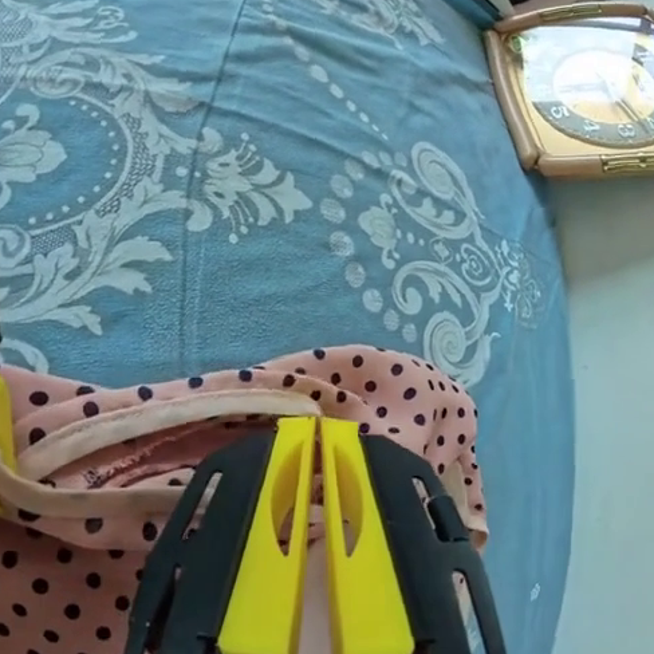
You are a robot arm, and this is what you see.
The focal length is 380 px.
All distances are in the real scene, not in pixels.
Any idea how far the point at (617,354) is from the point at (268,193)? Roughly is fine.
approx 600 millimetres
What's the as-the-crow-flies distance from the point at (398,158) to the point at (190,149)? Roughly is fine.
That's roughly 211 millimetres.
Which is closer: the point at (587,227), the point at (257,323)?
The point at (257,323) sits closer.
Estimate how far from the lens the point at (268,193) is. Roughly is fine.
About 255 millimetres from the camera.
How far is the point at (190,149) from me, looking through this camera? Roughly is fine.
Roughly 225 millimetres.
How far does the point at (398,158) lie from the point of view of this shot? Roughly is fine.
It's 361 millimetres away.
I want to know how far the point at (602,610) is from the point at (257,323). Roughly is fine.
I get 701 millimetres.
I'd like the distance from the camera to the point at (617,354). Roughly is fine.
Close to 526 millimetres.
